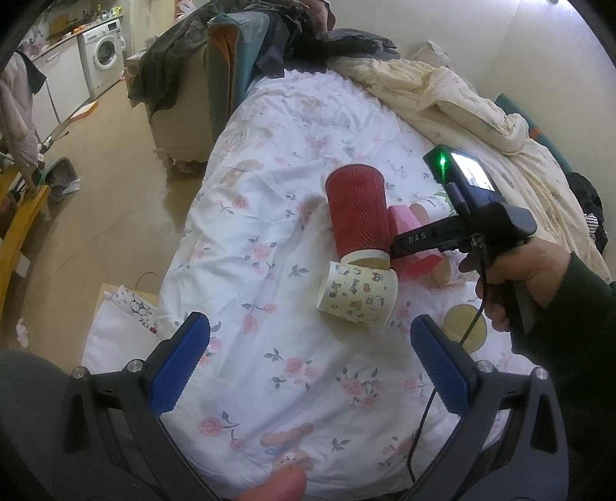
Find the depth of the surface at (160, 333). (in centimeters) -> approximately 19.7 centimeters
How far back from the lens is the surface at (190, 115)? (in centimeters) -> approximately 63.1 centimeters
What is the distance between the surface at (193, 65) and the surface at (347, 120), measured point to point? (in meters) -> approximately 0.474 meters
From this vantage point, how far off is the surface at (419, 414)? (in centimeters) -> approximately 20.5 centimeters
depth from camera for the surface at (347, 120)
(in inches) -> approximately 19.1 inches
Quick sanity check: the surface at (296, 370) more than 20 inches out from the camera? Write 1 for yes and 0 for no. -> 0
